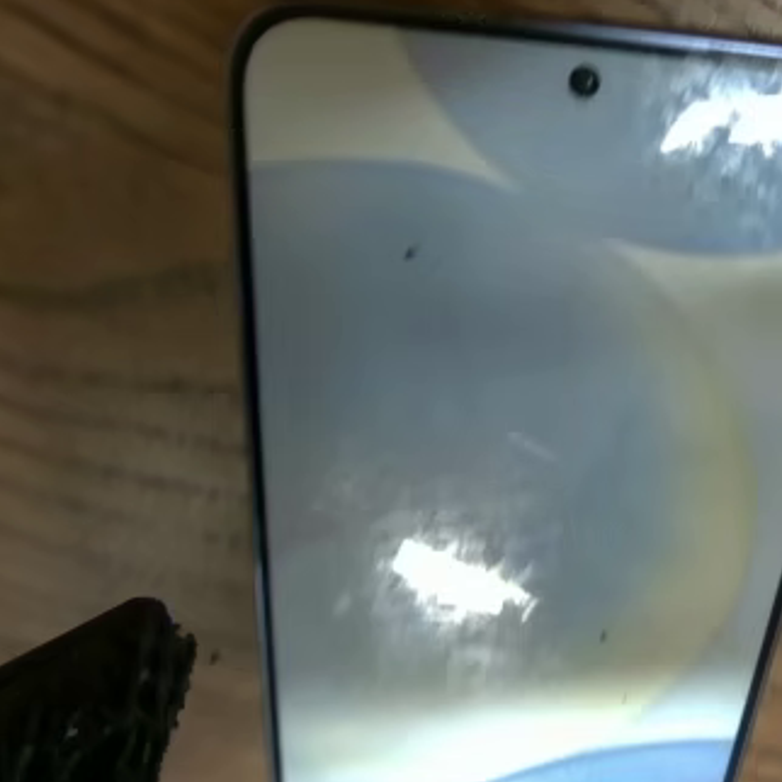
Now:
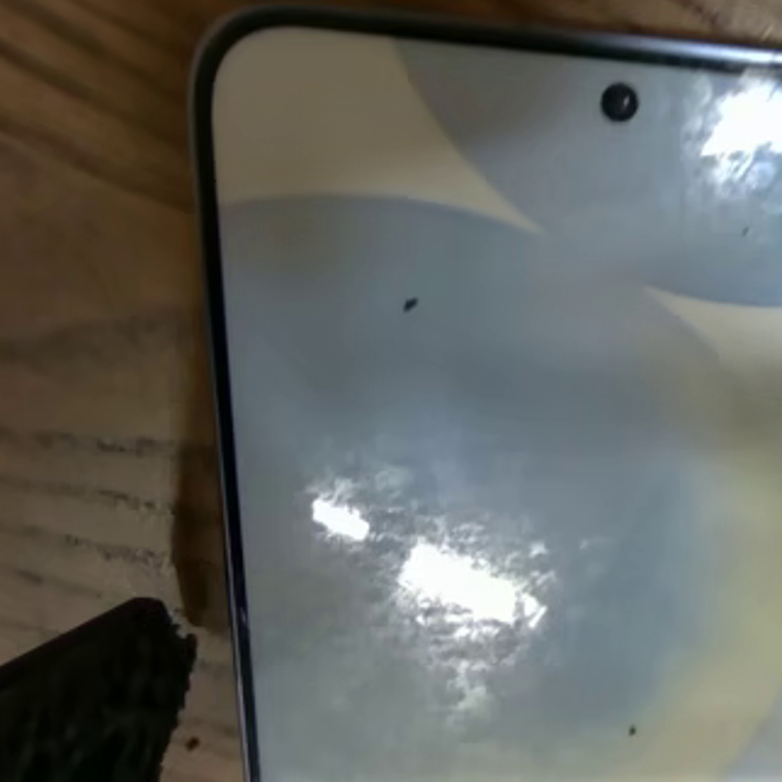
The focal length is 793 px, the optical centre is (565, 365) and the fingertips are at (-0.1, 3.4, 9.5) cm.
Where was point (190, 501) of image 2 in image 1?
[218, 434]
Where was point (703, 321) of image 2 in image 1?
[657, 271]
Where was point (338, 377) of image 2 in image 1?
[350, 322]
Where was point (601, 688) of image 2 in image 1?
[576, 600]
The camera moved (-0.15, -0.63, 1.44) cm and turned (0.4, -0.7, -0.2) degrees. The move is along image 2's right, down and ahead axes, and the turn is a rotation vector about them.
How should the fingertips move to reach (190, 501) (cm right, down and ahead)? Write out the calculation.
In image 1: (218, 434)
Lens distortion: small
Corrected for the turn = (218, 434) rotated by (-0.4, 0.7, 0.2) degrees = (229, 438)
Parallax in y = 438 - 501 = -63 px
Pixels from centre = 438 - 365 = 73 px
Depth = (focal length * move down - pixels from centre * move ahead) / parallax = (793 * (-0.63) - 73 * 1.44) / (-63) = (-499.59 - 105.12) / (-63) = -604.71 / (-63) = 9.6 cm
Right of the camera = (x - centre x) * depth / focal length = (190 - 565) * 9.6 / 793 = -4.5 cm
Down from the camera = (y - centre y) * depth / focal length = (501 - 365) * 9.6 / 793 = 1.6 cm
Offset = (right, down, depth) - fingertips = (-4.5, 1.6, 9.6) - (-0.1, 3.4, 9.5) = (-4.4, -1.8, 0.1) cm
Between the fingers? maybe
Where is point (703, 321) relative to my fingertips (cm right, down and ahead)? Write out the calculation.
In image 1: (657, 271)
Lens distortion: small
Corrected for the turn = (657, 271) rotated by (-0.4, 0.7, 0.2) degrees = (667, 277)
Parallax in y = 277 - 321 = -44 px
Pixels from centre = 277 - 365 = -88 px
Depth = (focal length * move down - pixels from centre * move ahead) / parallax = (793 * (-0.63) - (-88) * 1.44) / (-44) = (-499.59 - (-126.72)) / (-44) = -372.87 / (-44) = 8.5 cm
Right of the camera = (x - centre x) * depth / focal length = (703 - 565) * 8.5 / 793 = 1.5 cm
Down from the camera = (y - centre y) * depth / focal length = (321 - 365) * 8.5 / 793 = -0.5 cm
Offset = (right, down, depth) - fingertips = (1.5, -0.5, 8.5) - (-0.1, 3.4, 9.5) = (1.6, -3.9, -1.0) cm
Between the fingers? no
